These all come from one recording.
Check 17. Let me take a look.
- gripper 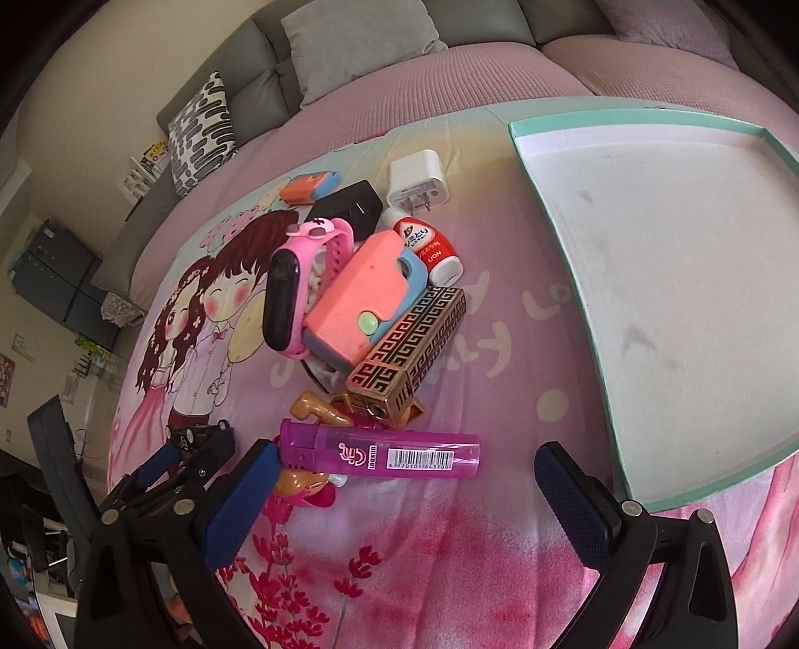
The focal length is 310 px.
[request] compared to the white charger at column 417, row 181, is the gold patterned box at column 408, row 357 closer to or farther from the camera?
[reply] closer
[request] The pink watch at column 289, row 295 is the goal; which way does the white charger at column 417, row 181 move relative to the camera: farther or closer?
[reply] closer
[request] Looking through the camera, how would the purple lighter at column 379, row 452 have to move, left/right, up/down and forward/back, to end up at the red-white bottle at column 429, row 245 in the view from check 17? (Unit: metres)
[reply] 0.023 right, 0.097 up and 0.050 forward
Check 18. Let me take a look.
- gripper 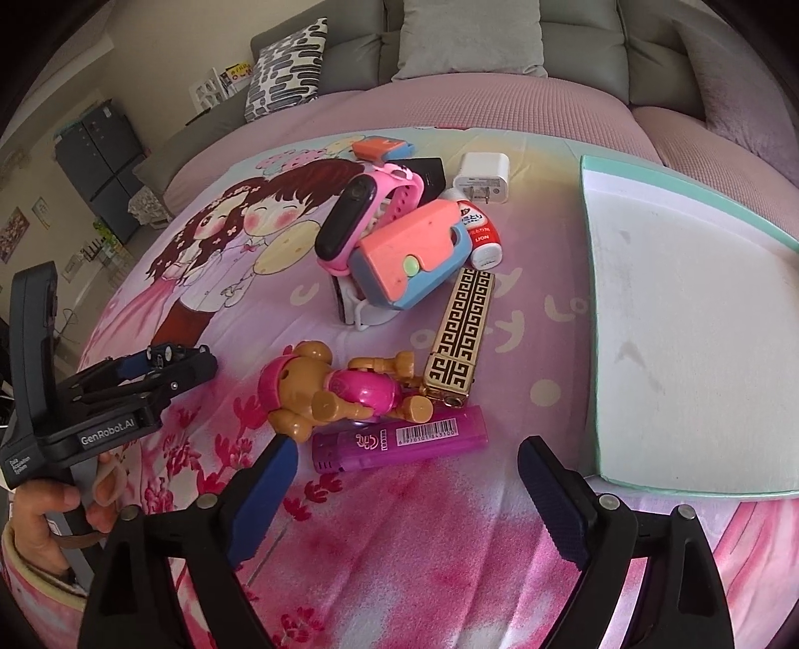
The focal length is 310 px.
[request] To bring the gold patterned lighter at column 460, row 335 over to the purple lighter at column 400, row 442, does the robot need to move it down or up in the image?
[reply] down
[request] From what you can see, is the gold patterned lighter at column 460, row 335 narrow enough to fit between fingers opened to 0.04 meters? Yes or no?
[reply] yes
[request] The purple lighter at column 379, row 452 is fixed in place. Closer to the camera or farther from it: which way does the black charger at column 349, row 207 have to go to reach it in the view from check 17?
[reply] closer
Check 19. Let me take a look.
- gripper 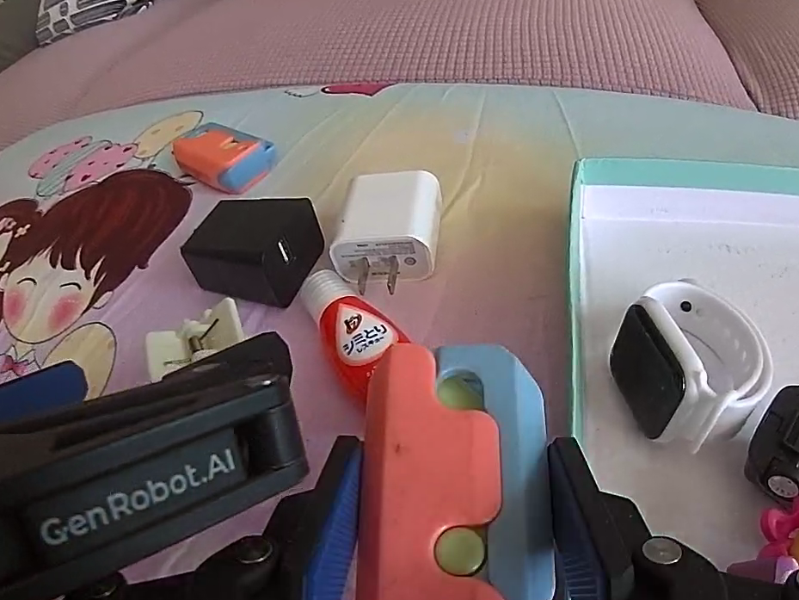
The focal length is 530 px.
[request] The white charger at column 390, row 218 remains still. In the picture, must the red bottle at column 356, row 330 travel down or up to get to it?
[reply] up
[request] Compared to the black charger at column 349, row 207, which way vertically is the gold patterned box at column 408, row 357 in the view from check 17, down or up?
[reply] down
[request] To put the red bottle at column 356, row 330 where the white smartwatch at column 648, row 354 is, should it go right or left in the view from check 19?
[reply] right
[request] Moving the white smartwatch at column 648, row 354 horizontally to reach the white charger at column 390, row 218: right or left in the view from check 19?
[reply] left
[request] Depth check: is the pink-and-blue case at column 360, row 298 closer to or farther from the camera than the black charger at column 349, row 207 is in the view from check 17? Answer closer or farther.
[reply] closer
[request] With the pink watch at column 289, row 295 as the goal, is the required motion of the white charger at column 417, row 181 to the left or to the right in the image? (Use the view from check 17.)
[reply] left
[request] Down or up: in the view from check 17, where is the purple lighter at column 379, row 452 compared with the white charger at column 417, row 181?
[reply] down
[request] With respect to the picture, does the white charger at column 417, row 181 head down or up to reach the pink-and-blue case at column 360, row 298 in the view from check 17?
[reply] down
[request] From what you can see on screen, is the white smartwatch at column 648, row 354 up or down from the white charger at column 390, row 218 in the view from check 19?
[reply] down
